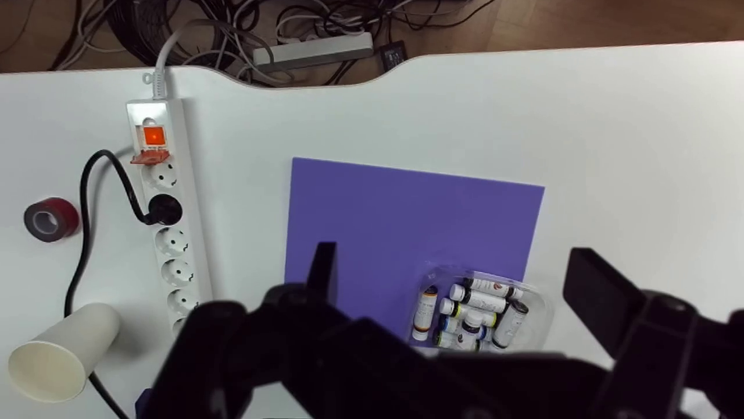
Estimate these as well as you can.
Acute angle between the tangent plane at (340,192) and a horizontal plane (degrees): 0
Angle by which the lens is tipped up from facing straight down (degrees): 19
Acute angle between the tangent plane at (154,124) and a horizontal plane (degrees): 7
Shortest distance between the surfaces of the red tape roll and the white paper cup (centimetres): 10
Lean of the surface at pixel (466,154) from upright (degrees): 90
